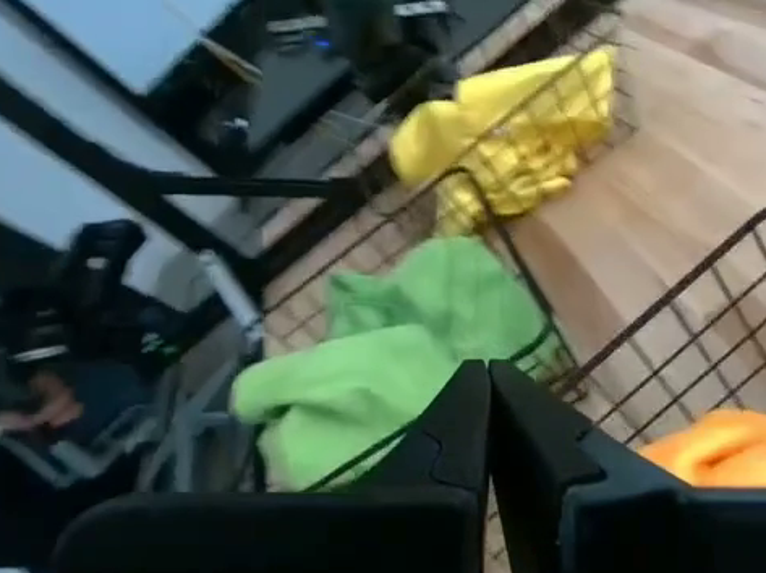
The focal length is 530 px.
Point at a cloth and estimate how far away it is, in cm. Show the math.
Location: (429, 316)
Opposite edges: (254, 423), (501, 265)
Apparent size = √((501 - 254)² + (423 - 265)²) = 293 px
True size ≈ 24.6 cm
Depth = focal length × true size / apparent size = 530 × 24.6 / 293 = 44.5 cm
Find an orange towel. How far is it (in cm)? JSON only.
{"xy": [740, 450], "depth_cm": 28.3}
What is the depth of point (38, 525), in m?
1.918
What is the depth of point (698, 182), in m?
0.463
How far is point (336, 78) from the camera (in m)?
1.094
